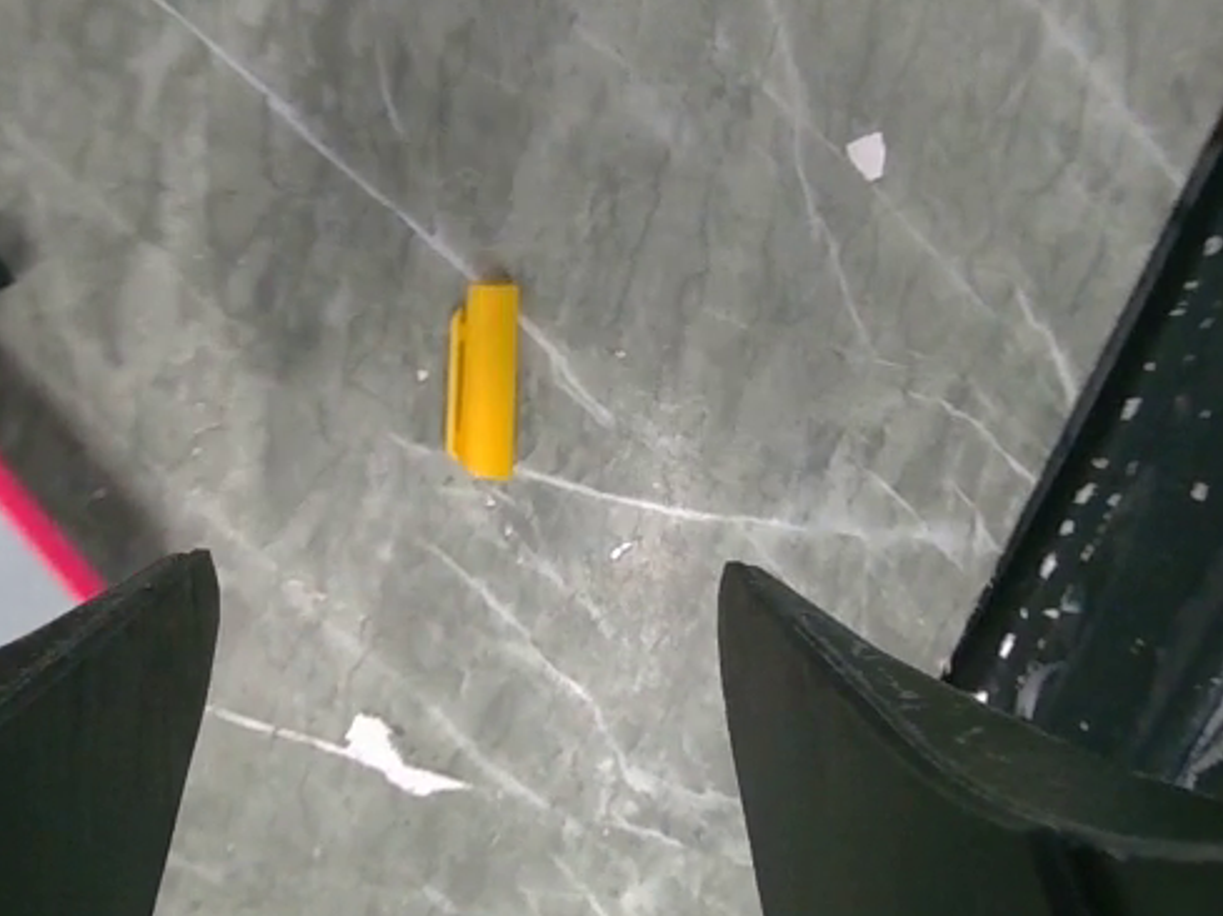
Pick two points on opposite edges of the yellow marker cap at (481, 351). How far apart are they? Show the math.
Actual size ≈ 4.2 cm
Opposite edges: (479, 476), (483, 281)
Apparent size = √((483 - 479)² + (476 - 281)²) = 195 px
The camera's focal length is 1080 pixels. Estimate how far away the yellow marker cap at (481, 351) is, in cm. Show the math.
Depth = focal length · actual size / apparent size = 1080 · 4.2 / 195 = 23.3 cm
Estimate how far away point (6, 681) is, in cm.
9.7
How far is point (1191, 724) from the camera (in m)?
0.275
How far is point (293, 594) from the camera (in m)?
0.248
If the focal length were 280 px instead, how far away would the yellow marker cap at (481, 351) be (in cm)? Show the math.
Depth = focal length · actual size / apparent size = 280 · 4.2 / 195 = 6.0 cm
